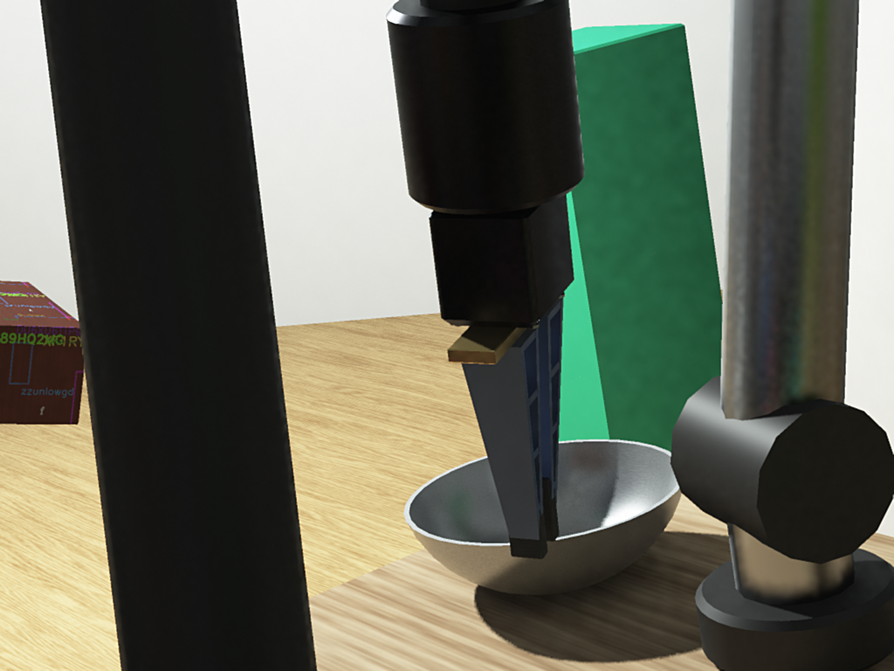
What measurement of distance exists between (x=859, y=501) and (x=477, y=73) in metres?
0.347

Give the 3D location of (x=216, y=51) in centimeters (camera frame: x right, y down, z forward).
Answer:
(-5.1, -6.3, 41.0)

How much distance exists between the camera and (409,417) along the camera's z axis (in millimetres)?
3658

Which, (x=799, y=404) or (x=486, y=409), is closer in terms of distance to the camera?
(x=486, y=409)

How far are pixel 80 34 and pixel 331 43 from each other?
3.968 m

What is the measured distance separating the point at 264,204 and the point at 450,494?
11.097 feet

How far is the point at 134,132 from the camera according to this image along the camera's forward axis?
0.401m

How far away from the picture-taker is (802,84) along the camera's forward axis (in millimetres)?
883

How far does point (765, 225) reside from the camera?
90.1 cm

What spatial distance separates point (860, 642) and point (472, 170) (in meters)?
0.362

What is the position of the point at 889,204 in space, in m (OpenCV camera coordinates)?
(0.462, -0.137, 1.933)

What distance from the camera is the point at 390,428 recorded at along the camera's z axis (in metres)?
3.607

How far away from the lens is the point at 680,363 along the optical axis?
2776 millimetres

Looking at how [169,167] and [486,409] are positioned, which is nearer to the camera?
[169,167]

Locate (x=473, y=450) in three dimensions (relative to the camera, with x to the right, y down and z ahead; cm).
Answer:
(4.9, 21.1, 339.1)

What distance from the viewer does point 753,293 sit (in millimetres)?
911

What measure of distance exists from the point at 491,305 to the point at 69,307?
4.136 m

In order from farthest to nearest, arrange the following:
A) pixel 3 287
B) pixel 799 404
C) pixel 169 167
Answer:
1. pixel 799 404
2. pixel 3 287
3. pixel 169 167

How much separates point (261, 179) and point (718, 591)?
359.5 centimetres

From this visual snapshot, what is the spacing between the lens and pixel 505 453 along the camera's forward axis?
2.539ft

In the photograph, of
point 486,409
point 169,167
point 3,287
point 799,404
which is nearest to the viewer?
point 169,167

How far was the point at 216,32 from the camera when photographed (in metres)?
0.411
